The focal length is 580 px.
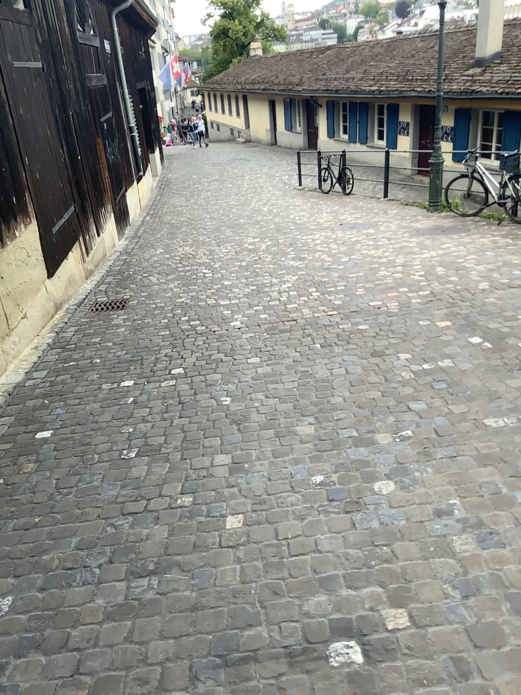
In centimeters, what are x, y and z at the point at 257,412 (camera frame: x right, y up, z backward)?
(-1, -42, -330)

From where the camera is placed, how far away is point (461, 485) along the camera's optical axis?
238 centimetres

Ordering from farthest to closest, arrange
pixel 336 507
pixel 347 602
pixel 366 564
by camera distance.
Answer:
pixel 336 507
pixel 366 564
pixel 347 602

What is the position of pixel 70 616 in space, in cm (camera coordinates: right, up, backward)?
(-64, -94, -196)

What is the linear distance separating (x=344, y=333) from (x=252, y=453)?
5.54 feet

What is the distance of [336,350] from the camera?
13.2ft

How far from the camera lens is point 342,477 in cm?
256

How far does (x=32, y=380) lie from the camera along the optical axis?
165 inches

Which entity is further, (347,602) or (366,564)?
(366,564)

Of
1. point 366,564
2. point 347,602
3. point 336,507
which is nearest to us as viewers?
point 347,602

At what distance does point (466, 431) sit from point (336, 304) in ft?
7.49

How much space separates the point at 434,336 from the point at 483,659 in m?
2.66

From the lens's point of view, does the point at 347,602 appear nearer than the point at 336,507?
Yes

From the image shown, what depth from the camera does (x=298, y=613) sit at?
1854 mm

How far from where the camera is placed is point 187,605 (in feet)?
6.38

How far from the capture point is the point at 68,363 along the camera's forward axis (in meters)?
4.40

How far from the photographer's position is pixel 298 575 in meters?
2.01

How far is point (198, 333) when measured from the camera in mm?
4727

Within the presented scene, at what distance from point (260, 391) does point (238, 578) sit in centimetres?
162

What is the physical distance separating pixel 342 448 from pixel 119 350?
234 cm

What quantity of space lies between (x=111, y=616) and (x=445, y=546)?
3.89 ft

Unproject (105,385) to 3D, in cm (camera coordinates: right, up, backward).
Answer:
(-104, -31, -392)
